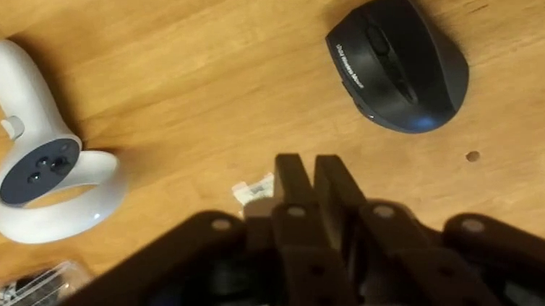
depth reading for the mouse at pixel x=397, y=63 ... 0.315 m
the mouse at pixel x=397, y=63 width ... 0.066 m
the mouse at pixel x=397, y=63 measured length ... 0.094 m
